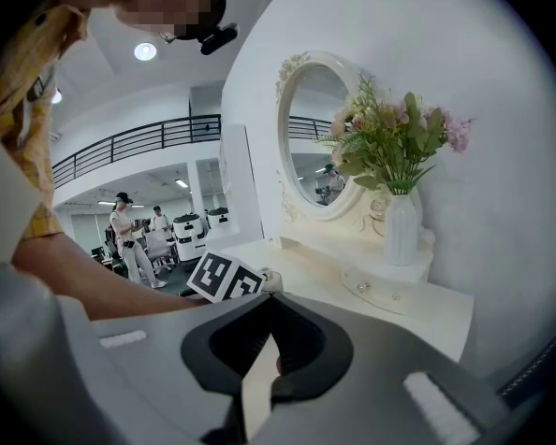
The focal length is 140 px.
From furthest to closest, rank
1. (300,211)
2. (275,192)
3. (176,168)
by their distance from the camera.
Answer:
(176,168) → (275,192) → (300,211)

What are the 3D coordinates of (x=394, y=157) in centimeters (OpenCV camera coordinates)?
(20.1, -11.2, 19.2)

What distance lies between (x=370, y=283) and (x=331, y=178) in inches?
14.24

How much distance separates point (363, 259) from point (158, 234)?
11.781ft

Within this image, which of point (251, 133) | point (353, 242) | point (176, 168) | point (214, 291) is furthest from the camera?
point (176, 168)

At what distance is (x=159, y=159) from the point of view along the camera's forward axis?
260.9 centimetres

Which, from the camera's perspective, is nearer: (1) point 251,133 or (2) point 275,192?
(2) point 275,192

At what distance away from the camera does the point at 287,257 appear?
62.4 centimetres

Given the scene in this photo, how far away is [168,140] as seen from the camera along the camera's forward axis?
2.730 m

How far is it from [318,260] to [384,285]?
311 mm

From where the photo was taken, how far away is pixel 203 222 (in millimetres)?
2948

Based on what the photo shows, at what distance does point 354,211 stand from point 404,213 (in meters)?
0.197

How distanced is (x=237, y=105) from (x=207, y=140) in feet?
6.740

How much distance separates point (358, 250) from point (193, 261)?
2.641m

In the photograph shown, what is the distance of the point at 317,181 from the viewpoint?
556 mm

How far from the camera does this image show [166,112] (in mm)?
2632

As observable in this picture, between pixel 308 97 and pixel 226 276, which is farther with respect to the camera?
pixel 308 97

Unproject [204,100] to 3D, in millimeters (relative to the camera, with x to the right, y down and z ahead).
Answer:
(-2079, -3537, 3030)

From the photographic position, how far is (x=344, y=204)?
41.5 cm

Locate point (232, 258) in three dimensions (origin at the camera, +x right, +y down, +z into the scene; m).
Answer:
(-0.062, 0.050, 0.185)

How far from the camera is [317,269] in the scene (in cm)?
47.1

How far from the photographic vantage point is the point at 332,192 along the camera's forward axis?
0.483 meters

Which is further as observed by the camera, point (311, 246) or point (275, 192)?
point (275, 192)
